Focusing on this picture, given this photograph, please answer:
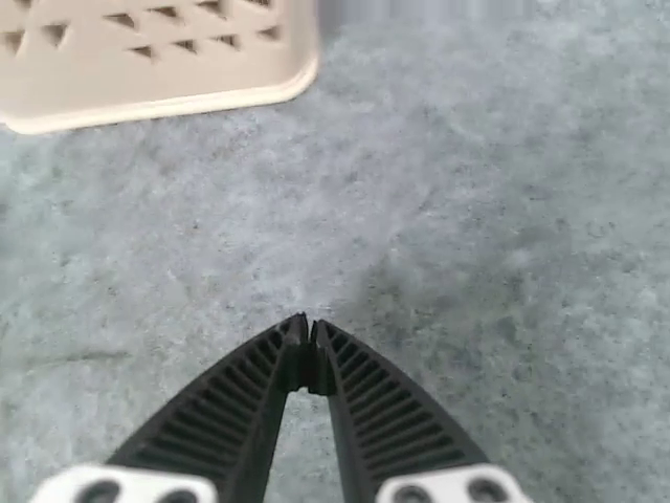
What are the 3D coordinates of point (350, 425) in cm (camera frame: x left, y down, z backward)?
(-0.1, 3.4, -9.2)

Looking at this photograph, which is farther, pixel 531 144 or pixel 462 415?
pixel 531 144

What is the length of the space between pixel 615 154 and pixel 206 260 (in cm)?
15.7

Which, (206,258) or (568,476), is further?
(206,258)

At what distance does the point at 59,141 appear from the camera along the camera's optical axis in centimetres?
20.1

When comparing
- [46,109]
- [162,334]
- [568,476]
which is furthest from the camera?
[46,109]

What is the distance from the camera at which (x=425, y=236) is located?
0.563 ft

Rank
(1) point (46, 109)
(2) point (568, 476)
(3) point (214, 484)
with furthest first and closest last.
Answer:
(1) point (46, 109) > (2) point (568, 476) > (3) point (214, 484)

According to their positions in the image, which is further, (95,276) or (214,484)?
(95,276)

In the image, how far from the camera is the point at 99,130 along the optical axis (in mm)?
201

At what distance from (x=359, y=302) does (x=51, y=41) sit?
0.453 feet

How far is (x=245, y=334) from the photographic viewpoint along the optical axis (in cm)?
16.7

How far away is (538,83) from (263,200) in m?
0.118

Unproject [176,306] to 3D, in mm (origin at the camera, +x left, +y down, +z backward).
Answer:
(62, 20, -173)

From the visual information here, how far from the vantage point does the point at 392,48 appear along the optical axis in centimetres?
19.9

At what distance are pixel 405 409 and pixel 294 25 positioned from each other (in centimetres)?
14.4

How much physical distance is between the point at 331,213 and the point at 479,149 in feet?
0.203

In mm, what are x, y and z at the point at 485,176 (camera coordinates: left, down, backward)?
(-52, -28, -177)

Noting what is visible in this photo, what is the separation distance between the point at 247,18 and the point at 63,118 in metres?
0.097

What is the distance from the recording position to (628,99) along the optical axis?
0.595 ft

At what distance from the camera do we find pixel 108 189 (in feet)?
0.626

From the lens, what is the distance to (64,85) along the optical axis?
18.1 centimetres

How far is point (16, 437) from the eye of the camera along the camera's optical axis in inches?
6.40
